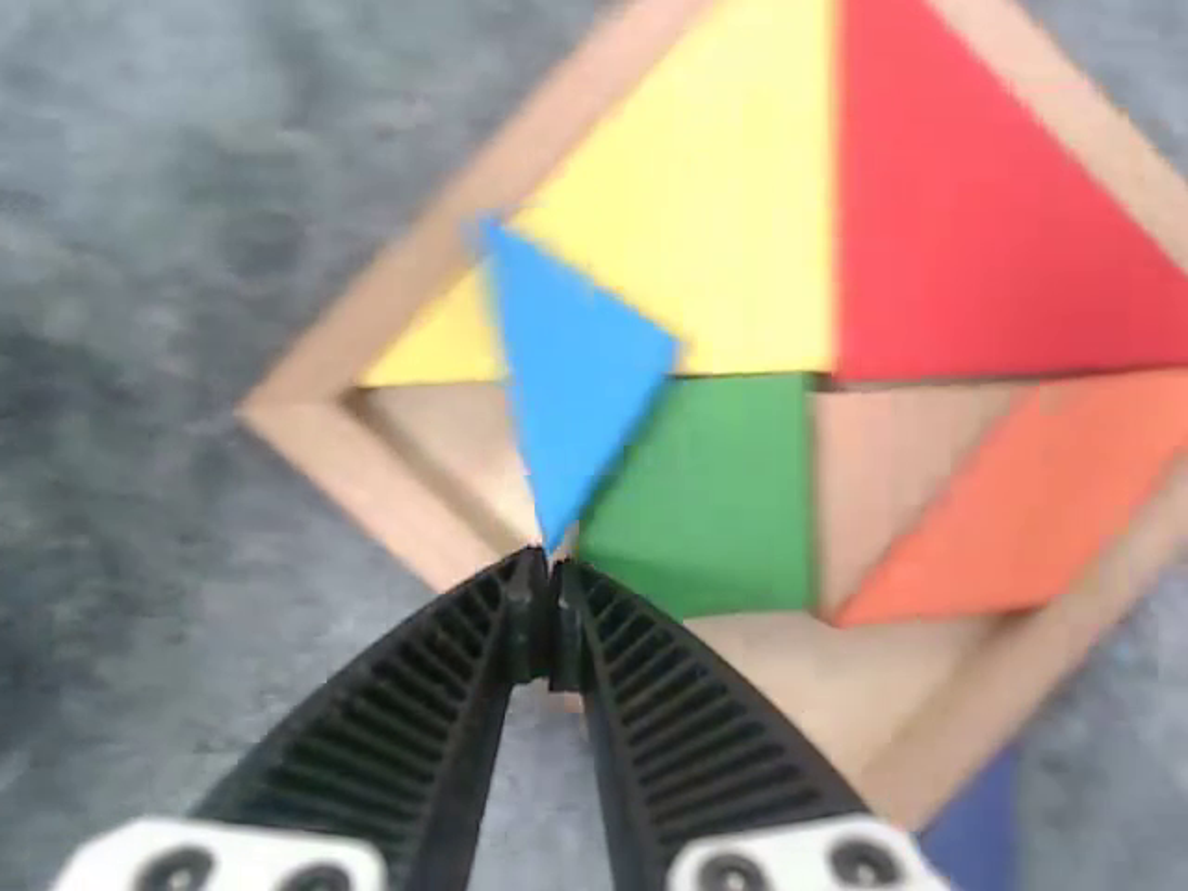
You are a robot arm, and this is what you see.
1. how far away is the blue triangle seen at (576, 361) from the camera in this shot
That's 12.4 cm.
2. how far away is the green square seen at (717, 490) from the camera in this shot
That's 12.8 cm.
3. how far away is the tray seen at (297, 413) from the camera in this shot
That's 12.3 cm.
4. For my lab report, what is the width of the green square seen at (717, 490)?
The green square seen at (717, 490): about 3.4 cm.
